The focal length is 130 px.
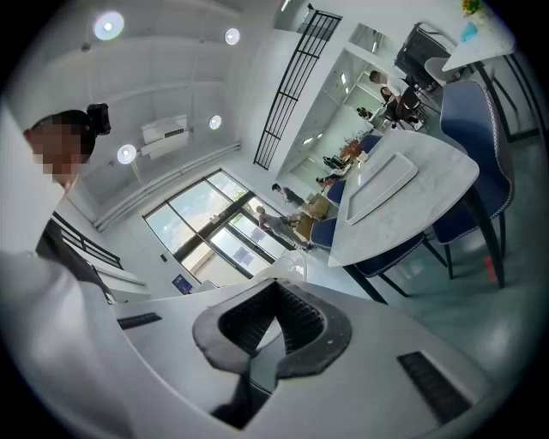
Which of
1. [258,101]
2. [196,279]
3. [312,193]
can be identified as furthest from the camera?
[312,193]

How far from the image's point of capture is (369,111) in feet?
12.701

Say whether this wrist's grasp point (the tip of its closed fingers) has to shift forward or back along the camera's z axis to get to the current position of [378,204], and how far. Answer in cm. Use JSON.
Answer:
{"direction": "forward", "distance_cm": 33.3}

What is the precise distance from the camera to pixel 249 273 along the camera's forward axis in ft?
11.218

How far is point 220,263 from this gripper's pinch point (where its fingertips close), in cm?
375.5

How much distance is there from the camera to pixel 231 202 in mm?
4342

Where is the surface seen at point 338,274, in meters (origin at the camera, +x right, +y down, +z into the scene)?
(1.155, 1.111, 2.140)

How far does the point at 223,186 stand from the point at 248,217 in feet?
5.155

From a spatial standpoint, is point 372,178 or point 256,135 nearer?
point 372,178

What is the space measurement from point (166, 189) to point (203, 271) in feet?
9.437

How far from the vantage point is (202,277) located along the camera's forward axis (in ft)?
9.648

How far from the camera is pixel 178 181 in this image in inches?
146.32

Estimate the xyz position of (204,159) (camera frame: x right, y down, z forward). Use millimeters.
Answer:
(-2656, -2050, 4262)

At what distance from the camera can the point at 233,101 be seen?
3.794m

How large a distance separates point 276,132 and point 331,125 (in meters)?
3.120

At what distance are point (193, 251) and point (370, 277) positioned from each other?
12.698 feet

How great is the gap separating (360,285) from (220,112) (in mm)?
5920

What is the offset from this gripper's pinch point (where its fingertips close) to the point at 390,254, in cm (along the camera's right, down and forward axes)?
(59.9, 15.0, 41.8)

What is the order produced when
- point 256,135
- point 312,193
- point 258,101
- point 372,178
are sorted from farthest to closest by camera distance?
point 312,193, point 256,135, point 258,101, point 372,178

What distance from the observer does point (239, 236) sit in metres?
3.867

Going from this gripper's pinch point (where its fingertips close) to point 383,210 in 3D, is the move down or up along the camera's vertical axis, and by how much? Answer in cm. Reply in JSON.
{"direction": "up", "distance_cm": 7.0}

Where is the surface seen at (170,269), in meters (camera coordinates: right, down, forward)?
(-2.582, 1.341, 2.512)

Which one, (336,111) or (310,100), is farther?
(336,111)

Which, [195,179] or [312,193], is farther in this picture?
[312,193]

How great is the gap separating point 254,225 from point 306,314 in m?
4.211

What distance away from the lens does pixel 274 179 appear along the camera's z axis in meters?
5.323

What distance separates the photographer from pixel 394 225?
31.4cm
